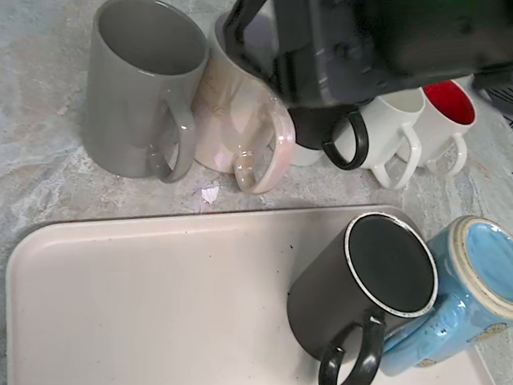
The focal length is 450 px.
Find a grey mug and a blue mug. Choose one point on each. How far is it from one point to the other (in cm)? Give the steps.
Grey mug: at (124, 79), depth ≈ 31.2 cm
Blue mug: at (484, 268), depth ≈ 33.5 cm
Gap in the image plane ≈ 28.9 cm
Depth gap = 33.5 - 31.2 = 2.3 cm
Total distance = √(gap in the image plane² + depth gap²) = √(28.9² + 2.3²) = 29.0 cm
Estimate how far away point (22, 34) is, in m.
0.42
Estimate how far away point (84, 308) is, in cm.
31.1
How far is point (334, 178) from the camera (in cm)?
49.8
